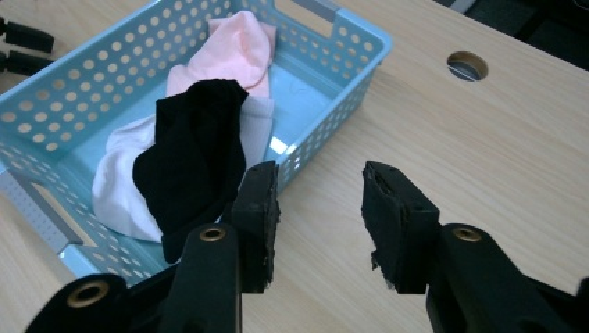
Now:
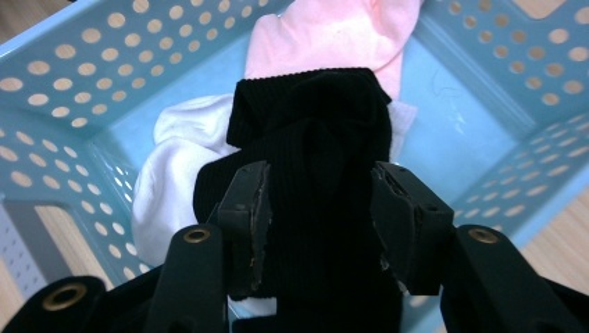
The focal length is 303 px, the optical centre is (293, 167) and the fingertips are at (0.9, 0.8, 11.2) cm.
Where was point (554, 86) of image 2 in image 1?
[354, 72]
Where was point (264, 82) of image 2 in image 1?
[171, 98]
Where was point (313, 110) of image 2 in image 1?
[197, 103]
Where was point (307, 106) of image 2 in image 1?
[193, 101]
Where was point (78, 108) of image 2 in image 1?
[51, 135]
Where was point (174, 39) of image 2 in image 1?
[114, 85]
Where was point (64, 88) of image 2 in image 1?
[42, 119]
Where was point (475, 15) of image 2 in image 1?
[304, 44]
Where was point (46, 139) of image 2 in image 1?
[30, 155]
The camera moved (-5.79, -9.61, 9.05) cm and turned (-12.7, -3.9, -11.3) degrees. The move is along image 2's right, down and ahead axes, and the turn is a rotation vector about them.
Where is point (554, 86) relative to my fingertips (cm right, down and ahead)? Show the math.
Match in image 1: (354, 72)
Lens distortion: small
Without the rotation = (354, 72) rotated by (12.7, 3.9, 11.3) degrees = (410, 7)
Shift in x = 410 - 554 = -144 px
Pixels from centre = 410 - 293 = 117 px
Depth = (focal length * move right - pixels from centre * move ahead) / shift = (303 * (-5.79) - 117 * 9.05) / (-144) = (-1754.37 - 1058.85) / (-144) = -2813.22 / (-144) = 19.5 cm
Right of the camera ~ 17.1 cm
Down from the camera ~ -5.3 cm
Offset = (right, down, depth) - fingertips = (17.1, -5.3, 19.5) - (0.9, 0.8, 11.2) = (16.2, -6.1, 8.3) cm
Would the fingertips close on that exact spot? no
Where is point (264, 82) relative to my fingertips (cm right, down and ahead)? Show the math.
Match in image 1: (171, 98)
Lens distortion: small
Without the rotation = (171, 98) rotated by (12.7, 3.9, 11.3) degrees = (208, 2)
Shift in y = 2 - 82 = -80 px
Pixels from centre = 2 - 167 = -165 px
Depth = (focal length * move down - pixels from centre * move ahead) / shift = (303 * (-9.61) - (-165) * 9.05) / (-80) = (-2911.83 - (-1493.25)) / (-80) = -1418.58 / (-80) = 17.7 cm
Right of the camera = (x - centre x) * depth / focal length = (264 - 293) * 17.7 / 303 = -1.7 cm
Down from the camera = (y - centre y) * depth / focal length = (82 - 167) * 17.7 / 303 = -5.0 cm
Offset = (right, down, depth) - fingertips = (-1.7, -5.0, 17.7) - (0.9, 0.8, 11.2) = (-2.6, -5.8, 6.5) cm
Would the fingertips close on that exact spot? no
